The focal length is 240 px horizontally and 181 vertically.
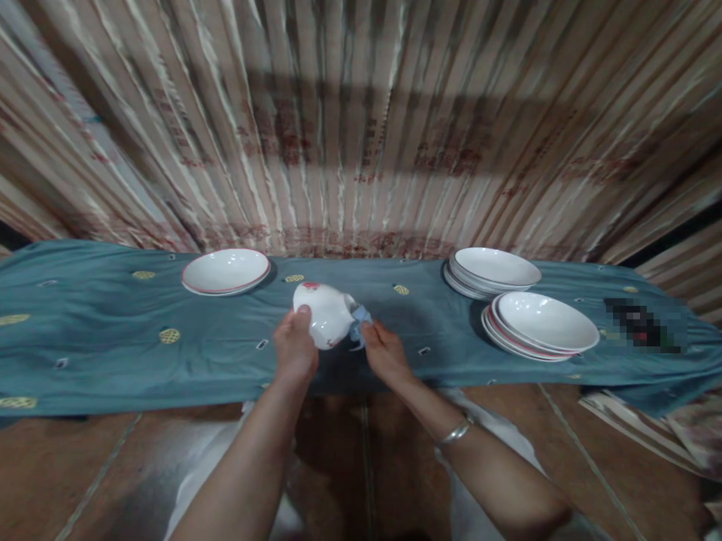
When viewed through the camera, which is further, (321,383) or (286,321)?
(321,383)

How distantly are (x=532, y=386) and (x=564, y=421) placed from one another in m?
0.134

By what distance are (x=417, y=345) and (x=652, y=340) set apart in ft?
1.879

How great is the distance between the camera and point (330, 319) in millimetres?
346

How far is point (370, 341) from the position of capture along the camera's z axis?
32.8cm

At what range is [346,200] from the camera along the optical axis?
998 mm

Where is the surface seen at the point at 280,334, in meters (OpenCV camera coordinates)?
(-0.101, 0.107, 0.300)

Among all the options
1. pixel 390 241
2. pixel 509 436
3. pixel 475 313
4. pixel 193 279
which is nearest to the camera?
pixel 509 436

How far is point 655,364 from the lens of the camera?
44.6cm

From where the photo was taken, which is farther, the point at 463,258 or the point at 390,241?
the point at 390,241

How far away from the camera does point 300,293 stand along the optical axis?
1.165 ft

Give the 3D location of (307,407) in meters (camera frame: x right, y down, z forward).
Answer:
(-0.152, 0.519, 0.673)

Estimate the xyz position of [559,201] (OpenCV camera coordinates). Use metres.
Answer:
(0.814, -0.374, 0.983)

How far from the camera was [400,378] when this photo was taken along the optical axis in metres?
0.294

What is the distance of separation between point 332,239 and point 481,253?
2.449 feet

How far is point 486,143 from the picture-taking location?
78.2cm

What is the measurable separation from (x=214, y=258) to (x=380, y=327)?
369mm

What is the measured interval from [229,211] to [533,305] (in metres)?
1.125

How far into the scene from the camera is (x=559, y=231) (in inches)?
41.91

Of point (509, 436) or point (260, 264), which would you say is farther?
point (260, 264)

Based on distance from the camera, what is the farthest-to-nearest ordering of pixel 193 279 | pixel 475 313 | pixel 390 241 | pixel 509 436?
pixel 390 241 > pixel 475 313 > pixel 193 279 > pixel 509 436

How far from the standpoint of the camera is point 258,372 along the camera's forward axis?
36.9cm

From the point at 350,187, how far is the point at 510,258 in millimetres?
676
